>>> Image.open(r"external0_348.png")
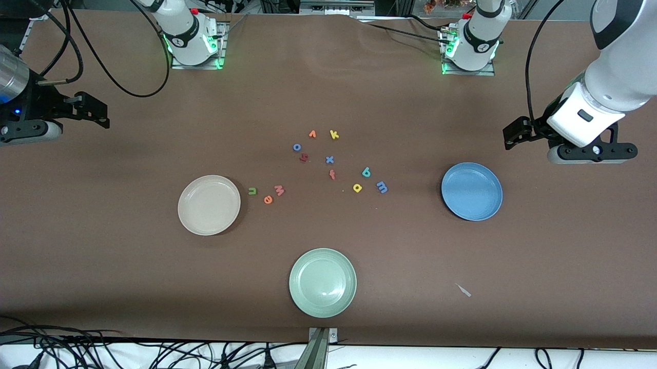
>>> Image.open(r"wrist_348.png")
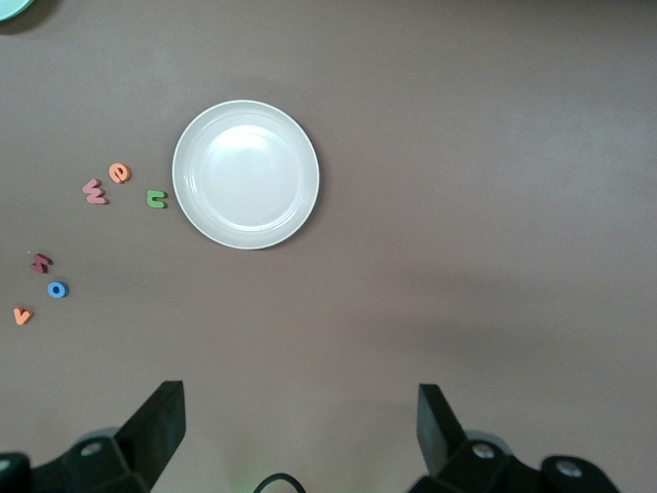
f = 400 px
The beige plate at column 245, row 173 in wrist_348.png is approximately 19.9cm in width.
